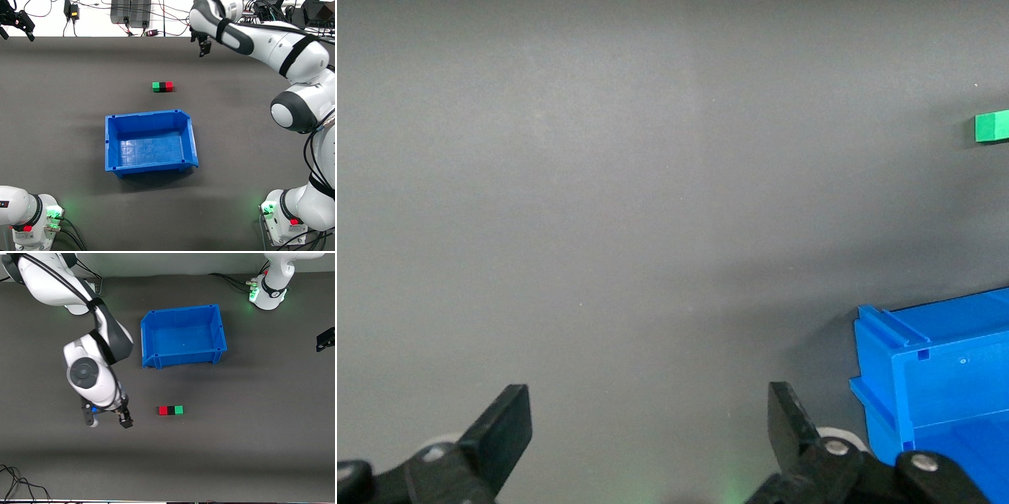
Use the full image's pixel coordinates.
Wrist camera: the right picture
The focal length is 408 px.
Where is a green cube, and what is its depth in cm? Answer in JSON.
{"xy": [992, 126], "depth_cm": 52.2}
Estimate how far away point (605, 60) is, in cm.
52.4
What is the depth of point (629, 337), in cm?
60.7
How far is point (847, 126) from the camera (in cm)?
54.4
